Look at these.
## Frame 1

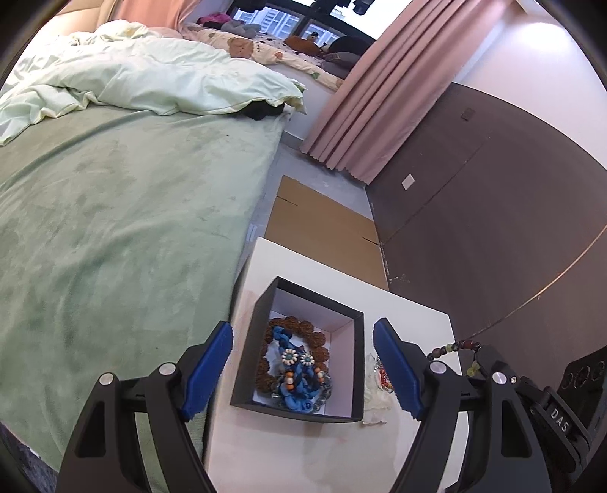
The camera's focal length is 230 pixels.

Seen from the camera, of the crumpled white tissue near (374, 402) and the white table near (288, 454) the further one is the crumpled white tissue.
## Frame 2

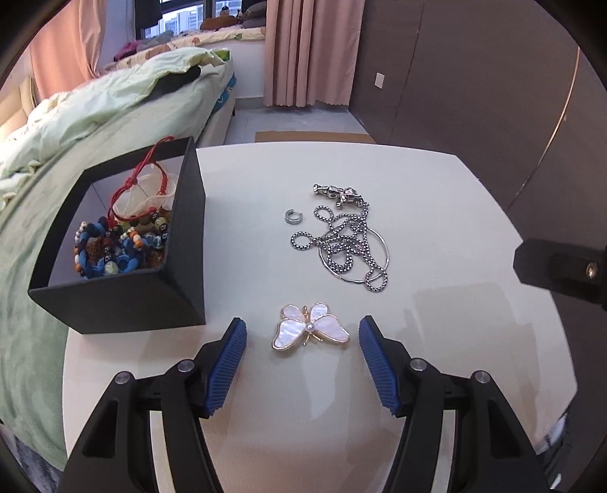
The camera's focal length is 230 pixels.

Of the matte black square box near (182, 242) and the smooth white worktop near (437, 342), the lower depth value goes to the matte black square box.
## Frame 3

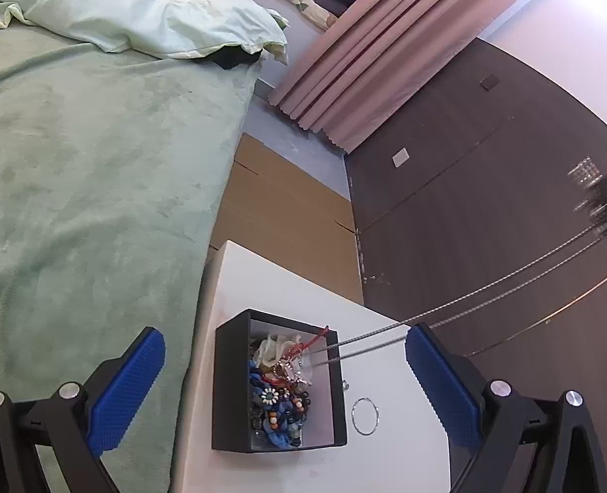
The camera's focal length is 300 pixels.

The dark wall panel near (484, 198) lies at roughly 0.96 meters from the camera.
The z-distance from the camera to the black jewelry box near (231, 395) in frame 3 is 0.21 meters.
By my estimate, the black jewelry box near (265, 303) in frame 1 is 0.20 meters from the camera.
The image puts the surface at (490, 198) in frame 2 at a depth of 0.22 meters.
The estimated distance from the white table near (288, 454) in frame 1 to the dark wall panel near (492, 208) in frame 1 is 1.05 meters.
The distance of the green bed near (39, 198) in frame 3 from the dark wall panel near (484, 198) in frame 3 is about 1.19 meters.
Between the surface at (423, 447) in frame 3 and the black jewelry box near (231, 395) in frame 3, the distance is 0.36 meters.
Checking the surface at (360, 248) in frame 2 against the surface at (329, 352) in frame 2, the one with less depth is the surface at (329, 352) in frame 2.
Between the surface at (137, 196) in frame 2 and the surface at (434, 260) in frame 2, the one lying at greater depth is the surface at (434, 260) in frame 2.
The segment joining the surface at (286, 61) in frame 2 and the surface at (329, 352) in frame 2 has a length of 1.61 meters.
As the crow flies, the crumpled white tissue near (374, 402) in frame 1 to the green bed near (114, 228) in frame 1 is 0.38 meters.
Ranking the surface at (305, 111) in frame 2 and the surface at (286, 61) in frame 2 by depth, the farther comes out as the surface at (305, 111) in frame 2.
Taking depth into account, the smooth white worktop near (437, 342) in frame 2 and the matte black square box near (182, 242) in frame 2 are 0.16 meters apart.
